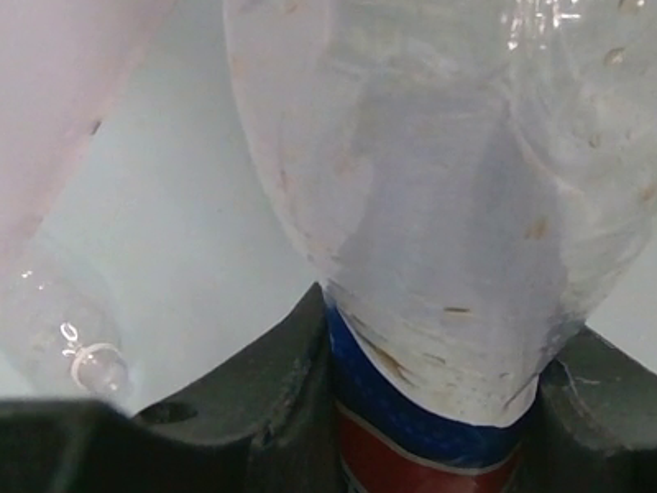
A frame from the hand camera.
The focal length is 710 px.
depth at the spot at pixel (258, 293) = 462 mm
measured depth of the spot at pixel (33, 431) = 37 mm
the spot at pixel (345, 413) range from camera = 95 mm
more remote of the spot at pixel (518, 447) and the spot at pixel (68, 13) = the spot at pixel (68, 13)
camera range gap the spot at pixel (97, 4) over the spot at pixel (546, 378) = 544 mm
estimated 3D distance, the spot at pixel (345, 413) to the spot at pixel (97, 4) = 613 mm
